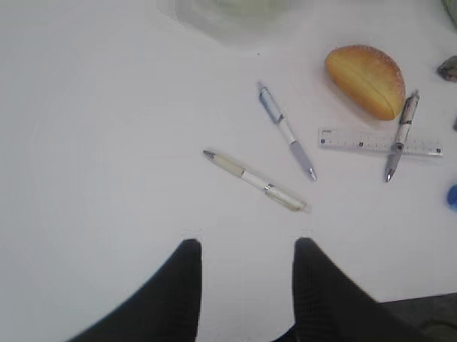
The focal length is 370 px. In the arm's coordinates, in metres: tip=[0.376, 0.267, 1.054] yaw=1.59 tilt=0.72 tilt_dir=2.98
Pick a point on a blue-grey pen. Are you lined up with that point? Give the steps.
Blue-grey pen: at (275, 113)
Spot straight below the gripper: (199, 286)
Gap right in the picture ≈ 0.085 m
Gap up in the picture ≈ 0.213 m
Picture right, in the arm's axes = (cos(yaw), sin(yaw)) = (cos(1.59), sin(1.59)) = (-0.019, 1.000)
Picture up, in the arm's axes = (-sin(yaw), cos(yaw)) = (-1.000, -0.019)
Move = gap right × picture right + gap up × picture up = 0.085 × (-0.019, 1.000) + 0.213 × (-1.000, -0.019) = (-0.215, 0.081) m
New position = tip + move = (0.376, 0.267) + (-0.215, 0.081) = (0.161, 0.348) m
Distance to move = √((-0.215)² + 0.081²) = 0.230 m
Lined up (within 0.02 m)? 0.230 ≥ 0.02, so no
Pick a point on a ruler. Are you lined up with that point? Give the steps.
Ruler: at (342, 139)
Spot straight below the gripper: (199, 286)
Gap right in the picture ≈ 0.176 m
Gap up in the picture ≈ 0.186 m
Picture right, in the arm's axes = (cos(yaw), sin(yaw)) = (cos(1.59), sin(1.59)) = (-0.019, 1.000)
Picture up, in the arm's axes = (-sin(yaw), cos(yaw)) = (-1.000, -0.019)
Move = gap right × picture right + gap up × picture up = 0.176 × (-0.019, 1.000) + 0.186 × (-1.000, -0.019) = (-0.189, 0.172) m
New position = tip + move = (0.376, 0.267) + (-0.189, 0.172) = (0.187, 0.439) m
Distance to move = √((-0.189)² + 0.172²) = 0.256 m
Lined up (within 0.02 m)? 0.256 ≥ 0.02, so no
